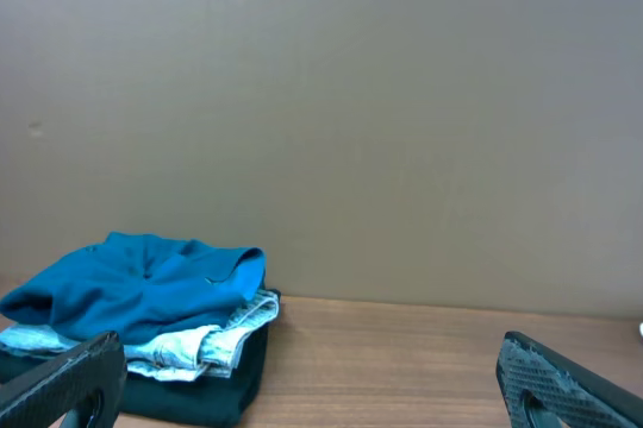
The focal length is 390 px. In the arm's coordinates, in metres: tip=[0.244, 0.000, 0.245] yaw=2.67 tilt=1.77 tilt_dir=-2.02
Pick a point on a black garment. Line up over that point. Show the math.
Black garment: pixel (207, 402)
Spot straight below the gripper: below the picture
Error right in the picture ≈ -0.081 m
Error up in the picture ≈ 0.245 m
Picture right, in the arm's axes = (cos(yaw), sin(yaw)) = (cos(2.67), sin(2.67)) = (-0.891, 0.454)
Picture up, in the arm's axes = (-sin(yaw), cos(yaw)) = (-0.454, -0.891)
Move = error right · picture right + error up · picture up = -0.081 · (-0.891, 0.454) + 0.245 · (-0.454, -0.891) = (-0.039, -0.255) m
Target = tip + move = (0.244, 0.000) + (-0.039, -0.255) = (0.205, -0.255) m
Distance to move = √((-0.039)² + (-0.255)²) = 0.258 m
Lined up to begin with (within 0.02 m)? 0.258 ≥ 0.02, so no
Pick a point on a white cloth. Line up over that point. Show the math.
White cloth: pixel (186, 354)
Spot straight below the gripper: below the picture
Error right in the picture ≈ -0.107 m
Error up in the picture ≈ 0.254 m
Picture right, in the arm's axes = (cos(yaw), sin(yaw)) = (cos(2.67), sin(2.67)) = (-0.891, 0.454)
Picture up, in the arm's axes = (-sin(yaw), cos(yaw)) = (-0.454, -0.891)
Move = error right · picture right + error up · picture up = -0.107 · (-0.891, 0.454) + 0.254 · (-0.454, -0.891) = (-0.020, -0.275) m
Target = tip + move = (0.244, 0.000) + (-0.020, -0.275) = (0.224, -0.275) m
Distance to move = √((-0.020)² + (-0.275)²) = 0.276 m
Lined up to begin with (within 0.02 m)? 0.276 ≥ 0.02, so no
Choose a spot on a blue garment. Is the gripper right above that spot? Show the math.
Blue garment: pixel (143, 285)
Spot straight below the gripper: below the picture
Error right in the picture ≈ -0.185 m
Error up in the picture ≈ 0.334 m
Picture right, in the arm's axes = (cos(yaw), sin(yaw)) = (cos(2.67), sin(2.67)) = (-0.891, 0.454)
Picture up, in the arm's axes = (-sin(yaw), cos(yaw)) = (-0.454, -0.891)
Move = error right · picture right + error up · picture up = -0.185 · (-0.891, 0.454) + 0.334 · (-0.454, -0.891) = (0.013, -0.382) m
Target = tip + move = (0.244, 0.000) + (0.013, -0.382) = (0.257, -0.382) m
Distance to move = √(0.013² + (-0.382)²) = 0.382 m
Lined up (within 0.02 m)? 0.382 ≥ 0.02, so no
